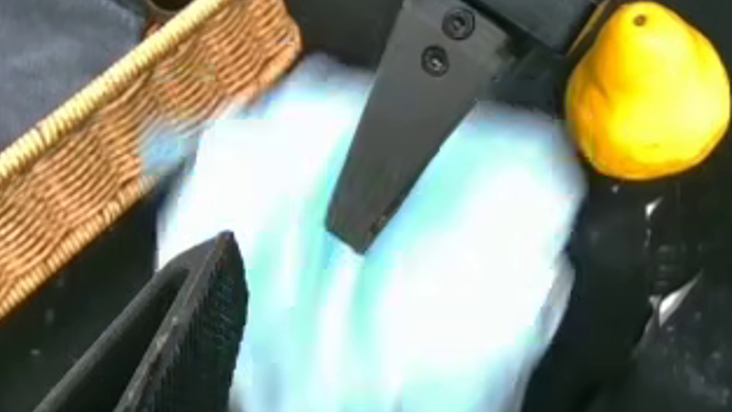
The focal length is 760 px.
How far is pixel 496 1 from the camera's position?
16.6 centimetres

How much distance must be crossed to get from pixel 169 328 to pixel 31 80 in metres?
0.302

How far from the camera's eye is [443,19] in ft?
0.561

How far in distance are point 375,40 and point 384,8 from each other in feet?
0.076

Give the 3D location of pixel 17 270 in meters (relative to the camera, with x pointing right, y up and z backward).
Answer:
(-0.148, -0.029, -0.343)

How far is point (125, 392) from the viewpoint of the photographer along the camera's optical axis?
0.292 feet

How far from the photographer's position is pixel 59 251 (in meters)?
0.356

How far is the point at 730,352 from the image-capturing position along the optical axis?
294 millimetres

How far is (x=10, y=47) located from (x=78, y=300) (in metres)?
0.116

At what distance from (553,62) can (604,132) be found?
81 mm

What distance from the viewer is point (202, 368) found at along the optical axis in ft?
0.336

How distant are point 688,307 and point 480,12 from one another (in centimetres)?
19.5

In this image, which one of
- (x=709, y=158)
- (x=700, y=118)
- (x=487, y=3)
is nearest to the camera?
(x=487, y=3)

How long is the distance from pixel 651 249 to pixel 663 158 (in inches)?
1.61

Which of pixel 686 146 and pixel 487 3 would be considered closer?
pixel 487 3

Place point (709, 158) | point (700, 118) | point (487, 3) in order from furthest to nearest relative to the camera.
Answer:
point (709, 158) → point (700, 118) → point (487, 3)

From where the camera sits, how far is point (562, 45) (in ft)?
0.541

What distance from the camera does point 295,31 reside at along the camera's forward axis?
404 millimetres

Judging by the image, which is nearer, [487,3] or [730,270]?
[487,3]

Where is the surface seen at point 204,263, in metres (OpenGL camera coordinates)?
(-0.022, -0.008, -0.110)

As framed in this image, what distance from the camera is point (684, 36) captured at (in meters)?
0.293

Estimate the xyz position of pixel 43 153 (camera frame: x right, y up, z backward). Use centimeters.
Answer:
(-12.6, 2.0, -32.1)

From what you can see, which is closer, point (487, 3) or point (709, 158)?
point (487, 3)
